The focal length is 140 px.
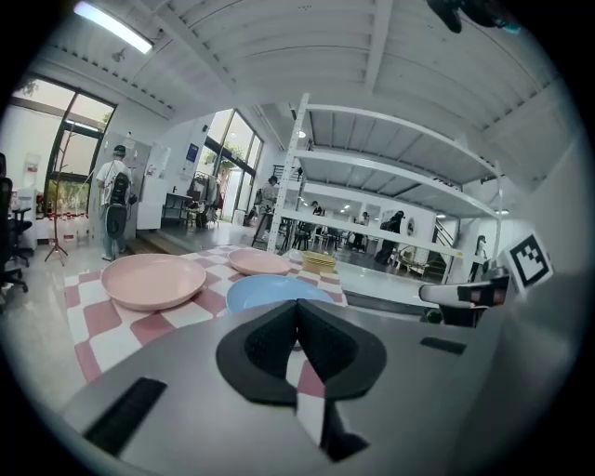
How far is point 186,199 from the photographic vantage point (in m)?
2.955

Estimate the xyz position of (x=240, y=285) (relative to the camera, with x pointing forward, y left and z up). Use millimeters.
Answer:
(321, 137, -130)

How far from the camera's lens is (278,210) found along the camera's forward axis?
90.9 cm

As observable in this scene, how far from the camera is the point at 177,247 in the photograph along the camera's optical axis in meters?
1.806

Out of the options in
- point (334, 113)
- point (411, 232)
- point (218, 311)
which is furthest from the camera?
point (411, 232)

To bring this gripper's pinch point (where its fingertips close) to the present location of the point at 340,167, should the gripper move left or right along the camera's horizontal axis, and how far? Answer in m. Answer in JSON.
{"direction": "right", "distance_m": 0.331}

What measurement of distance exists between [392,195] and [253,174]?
6523 mm

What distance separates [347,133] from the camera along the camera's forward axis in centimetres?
108.9

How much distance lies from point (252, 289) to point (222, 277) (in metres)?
0.114

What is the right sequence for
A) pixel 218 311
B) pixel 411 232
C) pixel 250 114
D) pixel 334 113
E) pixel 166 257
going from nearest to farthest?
pixel 218 311 → pixel 166 257 → pixel 334 113 → pixel 411 232 → pixel 250 114

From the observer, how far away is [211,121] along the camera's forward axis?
3020 millimetres

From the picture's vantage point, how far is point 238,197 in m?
5.749

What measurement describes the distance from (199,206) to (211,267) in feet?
13.067

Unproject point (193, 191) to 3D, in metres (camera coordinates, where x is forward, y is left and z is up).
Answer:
(3.212, 2.750, 1.120)

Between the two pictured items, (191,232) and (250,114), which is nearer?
(191,232)

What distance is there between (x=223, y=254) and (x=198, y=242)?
6.979 feet

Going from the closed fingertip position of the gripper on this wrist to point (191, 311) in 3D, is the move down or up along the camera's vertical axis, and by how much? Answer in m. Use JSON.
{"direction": "down", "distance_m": 0.098}

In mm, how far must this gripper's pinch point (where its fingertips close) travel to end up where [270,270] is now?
451

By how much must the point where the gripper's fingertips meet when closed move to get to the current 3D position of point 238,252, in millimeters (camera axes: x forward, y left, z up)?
(453, 250, -26)

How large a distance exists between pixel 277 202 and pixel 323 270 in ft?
1.745

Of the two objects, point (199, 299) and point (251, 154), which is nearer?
point (199, 299)

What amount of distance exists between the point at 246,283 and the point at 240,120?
6.649 m

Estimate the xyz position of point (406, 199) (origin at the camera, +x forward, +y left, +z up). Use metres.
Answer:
(1.204, -1.139, 0.352)

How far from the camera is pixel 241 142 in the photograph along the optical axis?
506.9 cm

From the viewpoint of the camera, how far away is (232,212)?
5.714m

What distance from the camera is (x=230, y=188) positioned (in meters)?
5.629

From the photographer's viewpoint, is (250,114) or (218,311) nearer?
(218,311)
